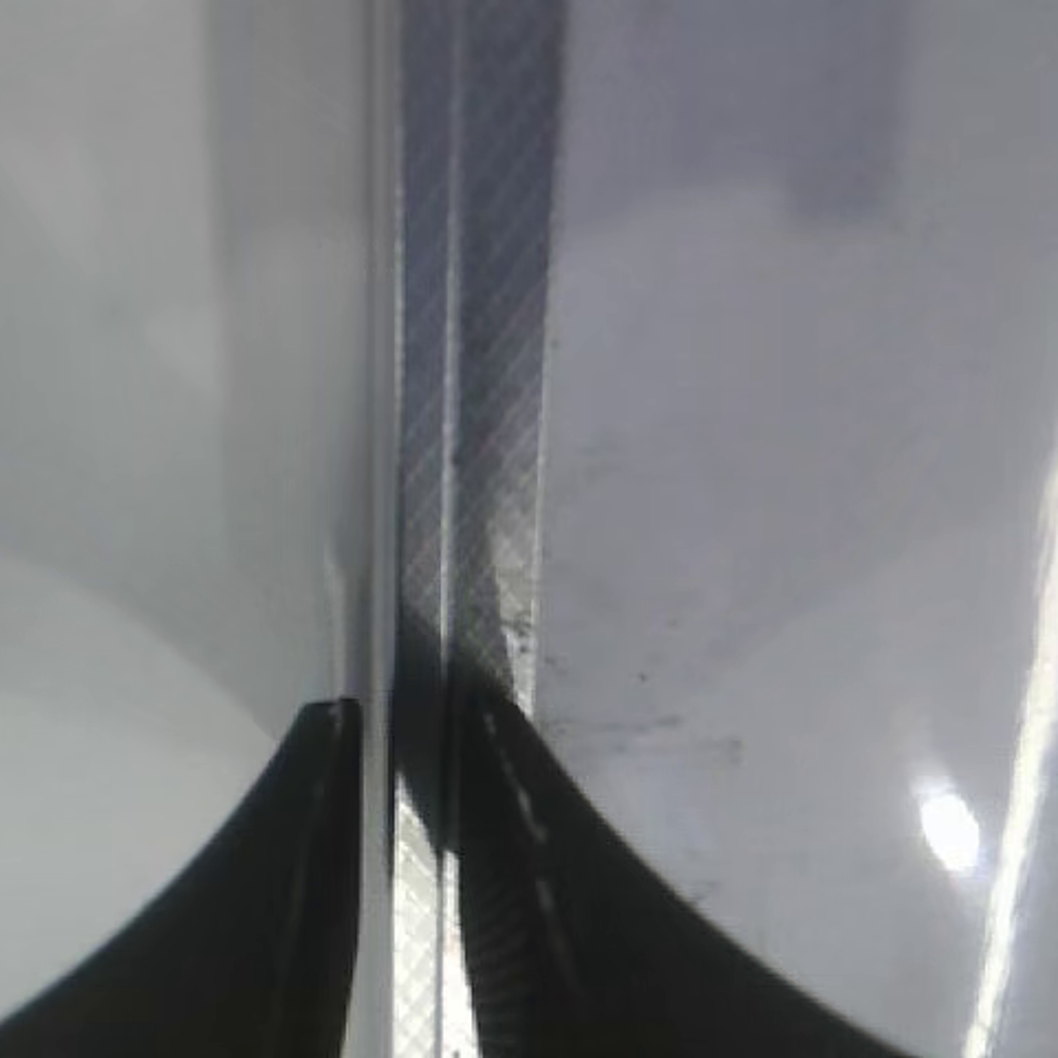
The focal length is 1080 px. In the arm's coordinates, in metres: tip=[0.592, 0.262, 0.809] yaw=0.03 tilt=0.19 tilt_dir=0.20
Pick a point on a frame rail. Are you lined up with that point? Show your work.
Frame rail: pixel (461, 441)
Spot straight below the gripper: (414, 776)
Offset right in the picture ≈ 0.005 m
Offset up in the picture ≈ 0.038 m
Picture right, in the arm's axes = (cos(yaw), sin(yaw)) = (cos(0.03), sin(0.03)) = (1.000, 0.030)
Picture up, in the arm's axes = (-sin(yaw), cos(yaw)) = (-0.030, 1.000)
Move = offset right · picture right + offset up · picture up = 0.005 · (1.000, 0.030) + 0.038 · (-0.030, 1.000) = (0.004, 0.038) m
New position = tip + move = (0.592, 0.262) + (0.004, 0.038) = (0.596, 0.300) m
Distance to move = √(0.004² + 0.038²) = 0.038 m
Lined up (within 0.02 m)? 0.038 ≥ 0.02, so no
